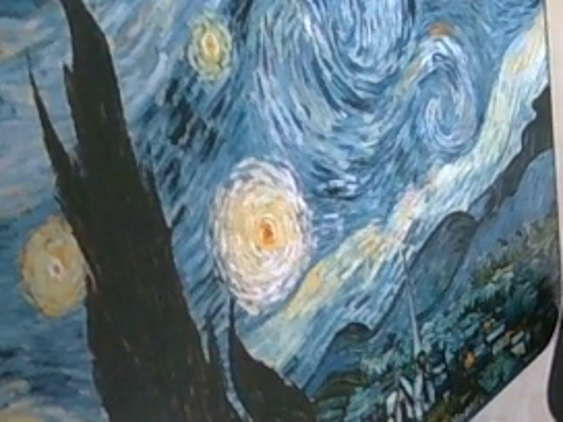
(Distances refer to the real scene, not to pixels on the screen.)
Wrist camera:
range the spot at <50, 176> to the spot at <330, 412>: 70 mm
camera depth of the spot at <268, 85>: 129 mm
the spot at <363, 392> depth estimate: 150 mm
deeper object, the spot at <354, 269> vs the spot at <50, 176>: the spot at <354, 269>
